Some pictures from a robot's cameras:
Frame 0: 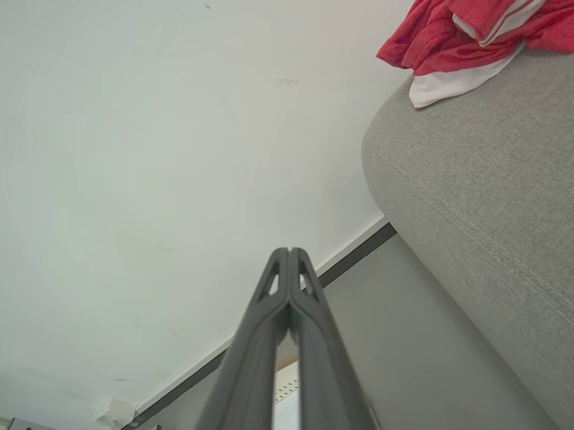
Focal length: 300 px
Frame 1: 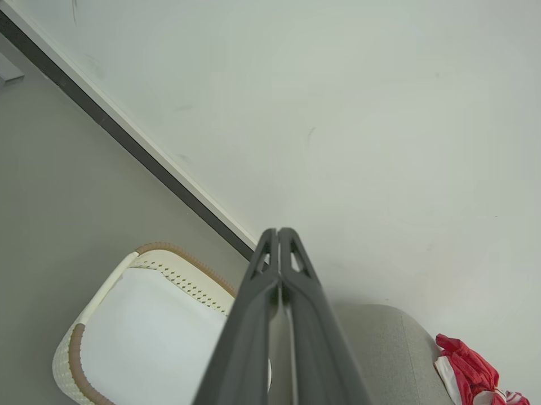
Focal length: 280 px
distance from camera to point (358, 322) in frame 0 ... 63.8 centimetres.
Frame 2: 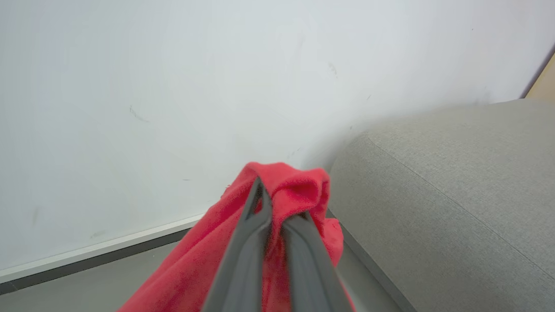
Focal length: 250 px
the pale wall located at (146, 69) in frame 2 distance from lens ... 40.5 centimetres.
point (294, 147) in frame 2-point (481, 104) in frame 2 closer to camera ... Point (294, 147) in frame 2.
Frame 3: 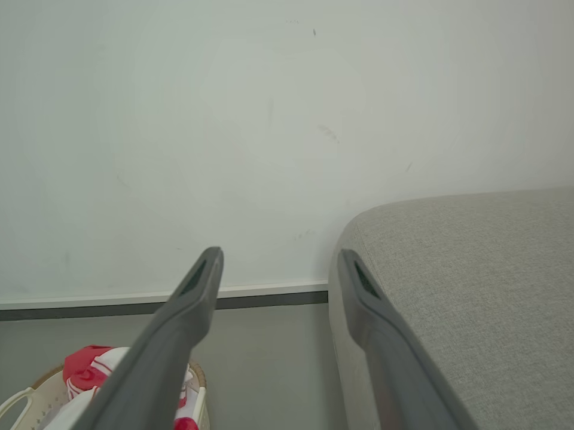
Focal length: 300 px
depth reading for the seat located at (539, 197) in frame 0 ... 18.4 centimetres.
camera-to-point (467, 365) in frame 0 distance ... 43.6 centimetres.
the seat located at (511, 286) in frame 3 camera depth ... 26.7 centimetres.
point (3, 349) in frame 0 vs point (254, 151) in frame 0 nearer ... Point (254, 151) in frame 0.
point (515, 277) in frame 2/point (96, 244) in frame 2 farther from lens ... Point (96, 244) in frame 2.
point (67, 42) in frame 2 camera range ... 33.3 centimetres.
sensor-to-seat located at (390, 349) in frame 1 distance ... 57.4 centimetres.
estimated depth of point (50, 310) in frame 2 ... 47.2 centimetres.
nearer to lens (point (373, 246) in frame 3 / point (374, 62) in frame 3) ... Point (373, 246) in frame 3.
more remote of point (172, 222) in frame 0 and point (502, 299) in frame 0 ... Point (172, 222) in frame 0.
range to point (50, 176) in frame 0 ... 55.1 centimetres.
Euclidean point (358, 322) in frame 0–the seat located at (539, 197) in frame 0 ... 51.9 centimetres.
